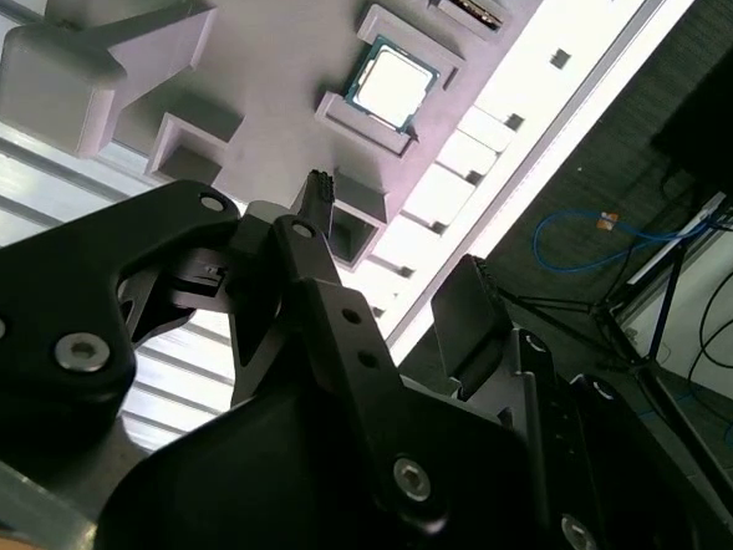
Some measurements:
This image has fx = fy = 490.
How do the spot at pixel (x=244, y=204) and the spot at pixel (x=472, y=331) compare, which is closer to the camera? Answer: spot at pixel (x=472, y=331)
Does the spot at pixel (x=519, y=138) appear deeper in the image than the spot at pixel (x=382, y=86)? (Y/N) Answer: Y
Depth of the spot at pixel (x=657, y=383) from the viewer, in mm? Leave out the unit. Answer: 1062
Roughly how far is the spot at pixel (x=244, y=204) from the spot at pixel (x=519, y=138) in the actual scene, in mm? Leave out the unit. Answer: 173
